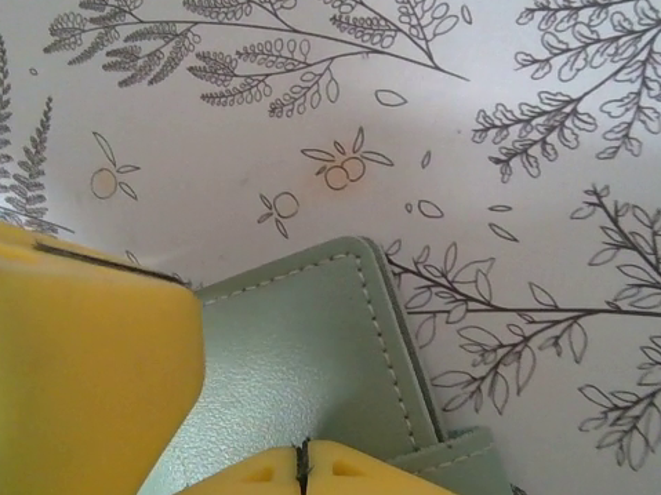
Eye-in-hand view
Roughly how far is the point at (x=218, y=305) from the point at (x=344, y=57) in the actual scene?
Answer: 5.7 cm
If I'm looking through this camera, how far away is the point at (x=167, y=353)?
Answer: 6.3 cm
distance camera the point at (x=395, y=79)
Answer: 10.9 cm
